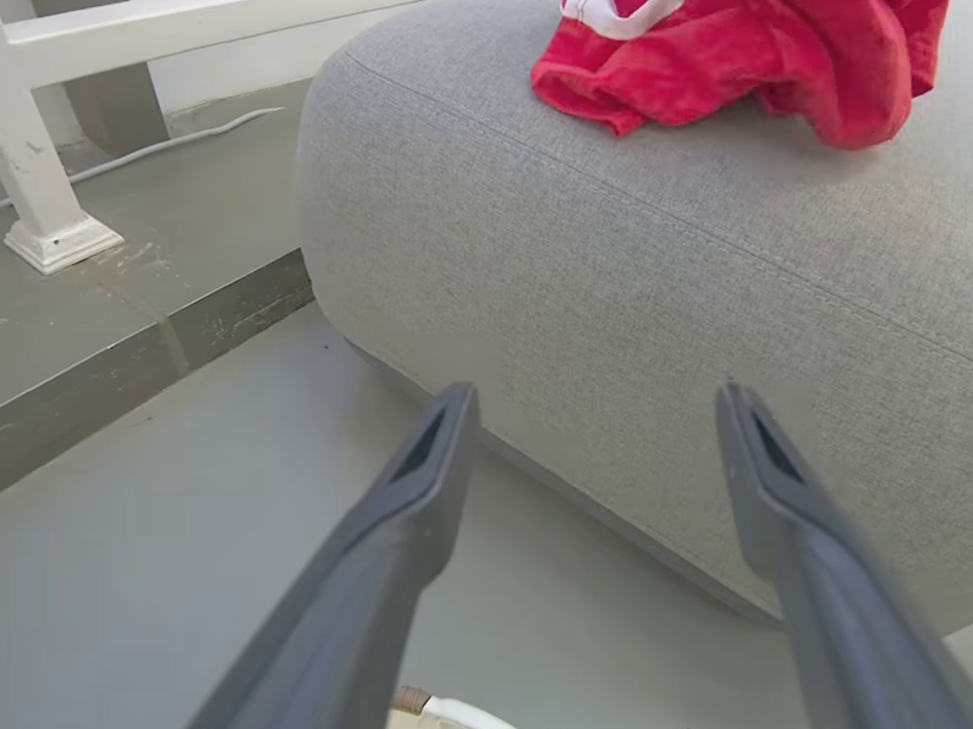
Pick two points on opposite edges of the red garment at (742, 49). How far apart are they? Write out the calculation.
Real size: about 22.2 cm
Opposite edges: (547, 49), (936, 49)
Apparent size = 936 - 547 = 389 px
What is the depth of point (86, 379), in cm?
47.1
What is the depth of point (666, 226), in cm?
31.2
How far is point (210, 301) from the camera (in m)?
0.543
